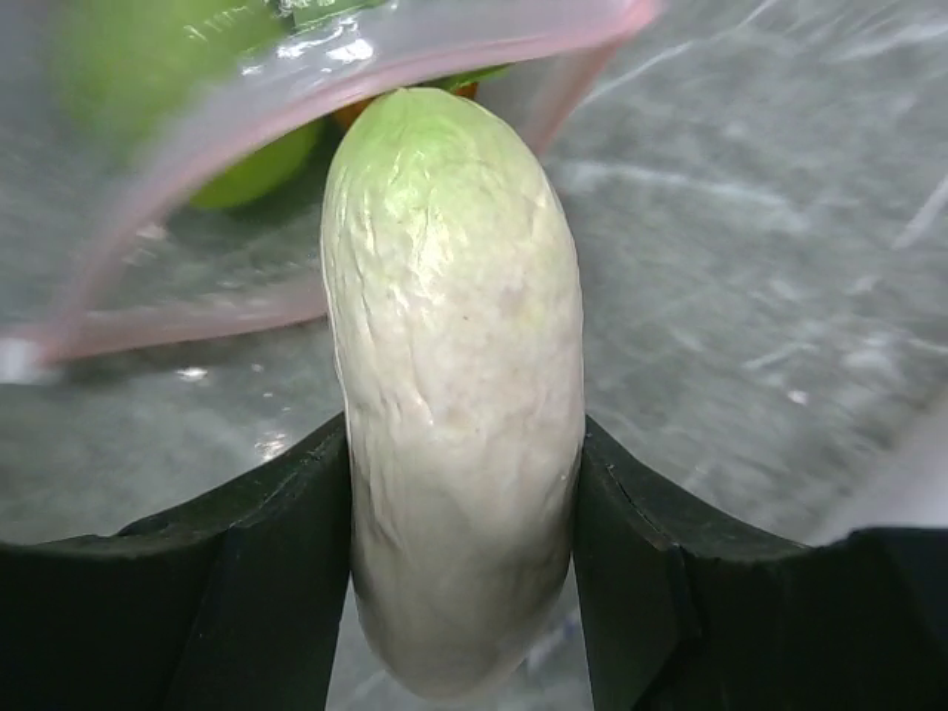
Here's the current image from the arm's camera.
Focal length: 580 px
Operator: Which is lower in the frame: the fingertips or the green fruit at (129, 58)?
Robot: The fingertips.
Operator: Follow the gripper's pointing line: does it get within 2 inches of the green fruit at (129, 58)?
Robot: No
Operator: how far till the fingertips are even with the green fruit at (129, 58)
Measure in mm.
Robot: 87 millimetres.
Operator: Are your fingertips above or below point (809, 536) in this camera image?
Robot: Above.
